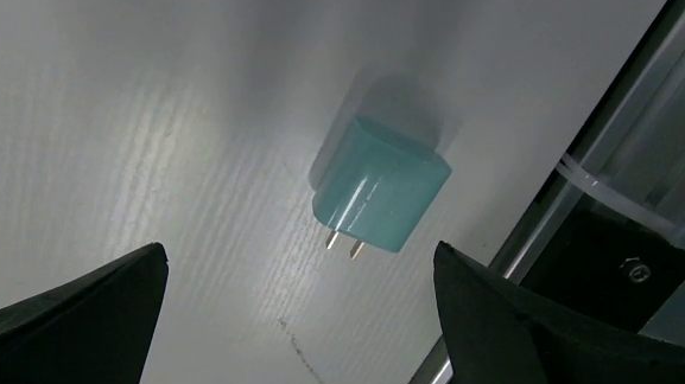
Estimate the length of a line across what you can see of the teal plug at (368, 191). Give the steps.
Actual size ≈ 4.3 cm
Endpoints: (327, 169), (420, 219)
Size in the image = √((420 - 327)² + (219 - 169)²) = 106 px
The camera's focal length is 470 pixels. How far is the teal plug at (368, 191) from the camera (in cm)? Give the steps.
Depth = focal length · actual size / size in the image = 470 · 4.3 / 106 = 19.1 cm
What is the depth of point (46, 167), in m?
0.20
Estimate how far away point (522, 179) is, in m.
0.21
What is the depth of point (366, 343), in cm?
25.2
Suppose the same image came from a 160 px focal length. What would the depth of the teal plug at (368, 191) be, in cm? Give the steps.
Depth = focal length · actual size / size in the image = 160 · 4.3 / 106 = 6.5 cm
